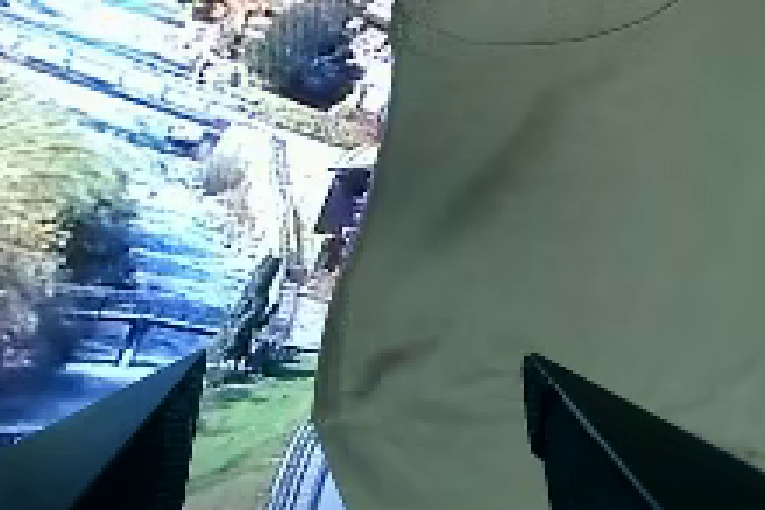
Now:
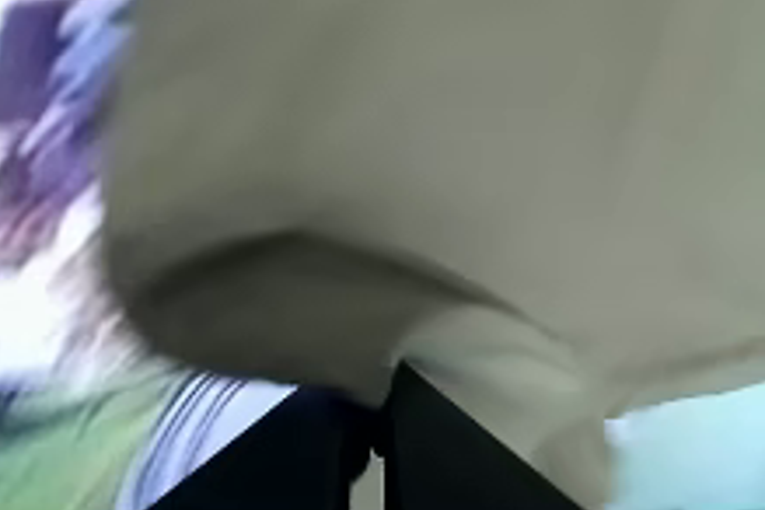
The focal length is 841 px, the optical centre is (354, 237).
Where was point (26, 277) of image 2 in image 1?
[304, 298]
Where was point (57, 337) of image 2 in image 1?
[313, 332]
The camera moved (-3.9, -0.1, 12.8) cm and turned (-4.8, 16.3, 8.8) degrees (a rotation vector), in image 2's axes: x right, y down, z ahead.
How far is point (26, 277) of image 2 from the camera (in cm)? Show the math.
Match in image 1: (304, 298)
Lens distortion: small
Corrected for the turn = (304, 298) rotated by (4.8, -16.3, -8.8) degrees = (59, 255)
Parallax in x = 59 - 26 = 33 px
Pixels from centre = 59 - 354 = -295 px
Depth = (focal length × move right - pixels from centre × move ahead) / parallax = (841 × (-3.9) - (-295) × 12.8) / 33 = (-3279.9 - (-3776)) / 33 = 496.1 / 33 = 15.0 cm
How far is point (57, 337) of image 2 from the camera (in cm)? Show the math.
Match in image 1: (313, 332)
Lens distortion: small
Corrected for the turn = (313, 332) rotated by (4.8, -16.3, -8.8) degrees = (76, 289)
Parallax in y = 289 - 337 = -48 px
Pixels from centre = 289 - 237 = 52 px
Depth = (focal length × move down - pixels from centre × move ahead) / parallax = (841 × (-0.1) - 52 × 12.8) / (-48) = (-84.1 - 665.6) / (-48) = -749.7 / (-48) = 15.6 cm
